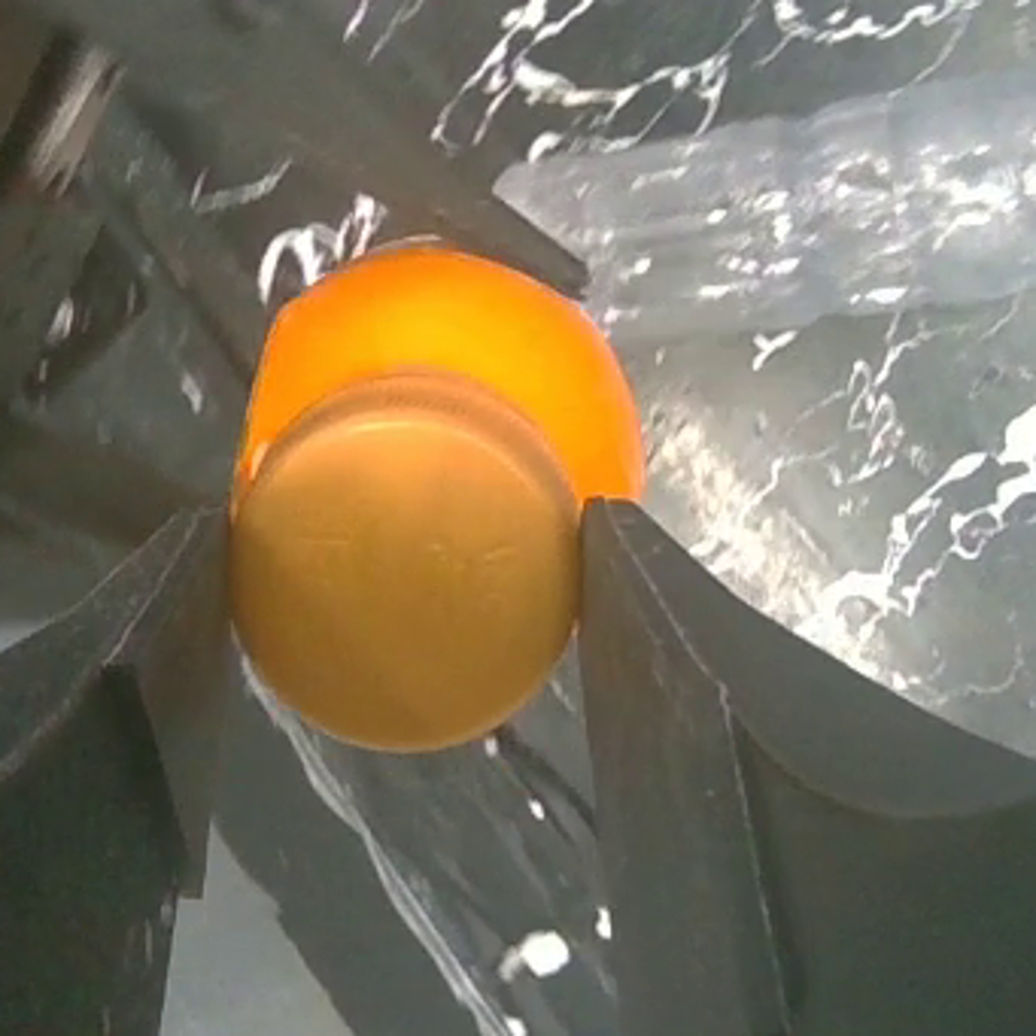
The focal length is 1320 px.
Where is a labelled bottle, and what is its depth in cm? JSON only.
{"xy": [955, 192], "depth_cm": 35.0}
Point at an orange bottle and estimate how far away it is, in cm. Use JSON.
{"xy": [445, 408], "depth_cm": 14.2}
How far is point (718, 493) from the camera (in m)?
0.433
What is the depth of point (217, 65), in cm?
16.9
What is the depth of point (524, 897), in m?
0.468
